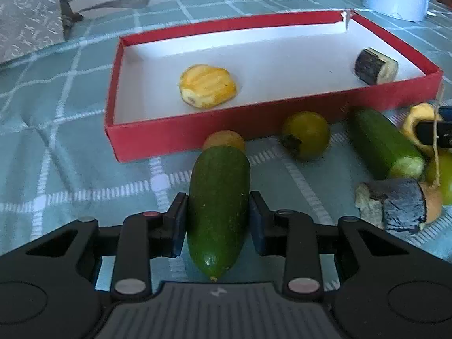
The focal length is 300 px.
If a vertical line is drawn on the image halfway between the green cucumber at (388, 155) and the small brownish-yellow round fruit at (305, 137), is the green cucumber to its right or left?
right
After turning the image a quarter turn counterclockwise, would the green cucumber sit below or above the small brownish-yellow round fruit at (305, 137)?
above
